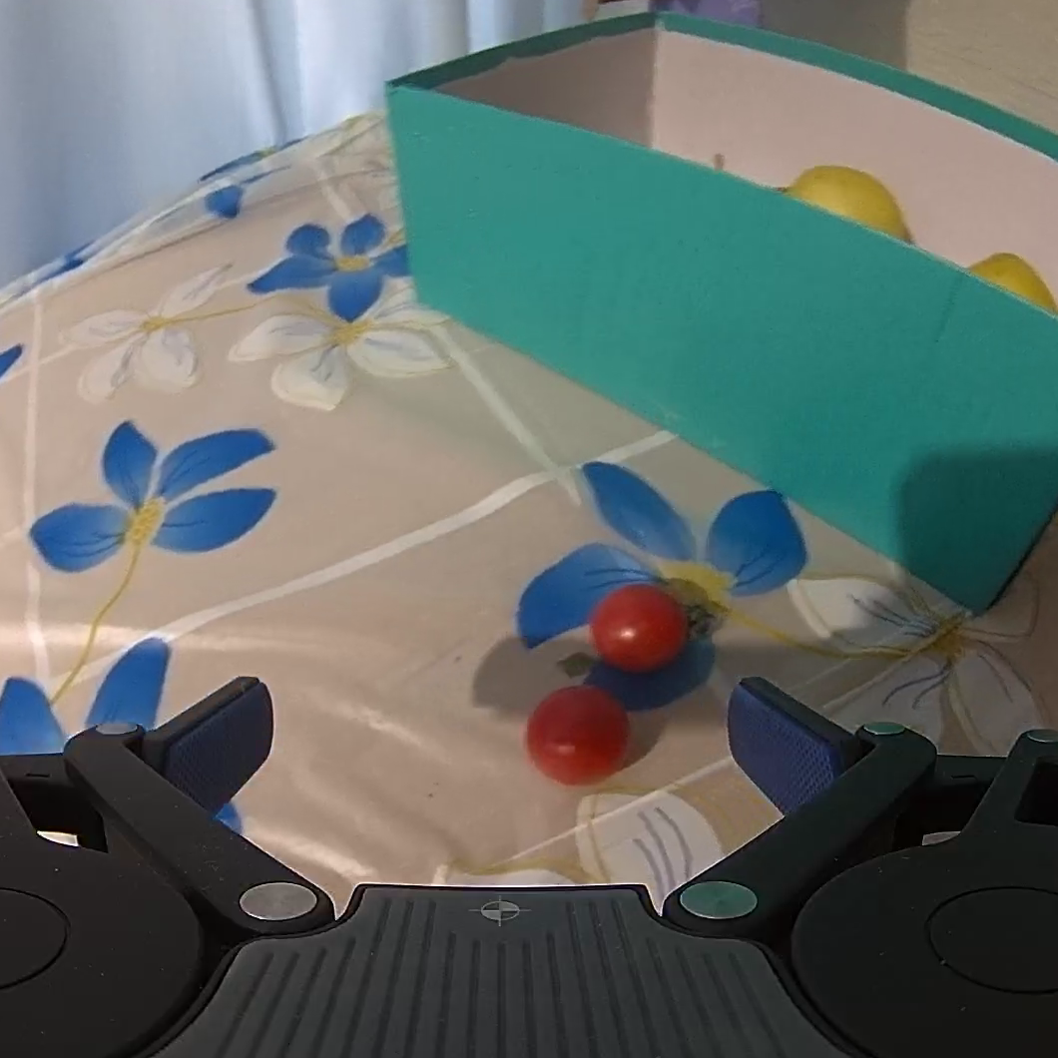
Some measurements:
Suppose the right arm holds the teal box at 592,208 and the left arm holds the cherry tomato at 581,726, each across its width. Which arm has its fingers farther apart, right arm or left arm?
right arm
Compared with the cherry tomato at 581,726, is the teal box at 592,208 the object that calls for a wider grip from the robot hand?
yes
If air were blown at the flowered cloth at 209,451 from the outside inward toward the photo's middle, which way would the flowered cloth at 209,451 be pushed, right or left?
right
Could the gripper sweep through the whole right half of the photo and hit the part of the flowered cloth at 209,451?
no
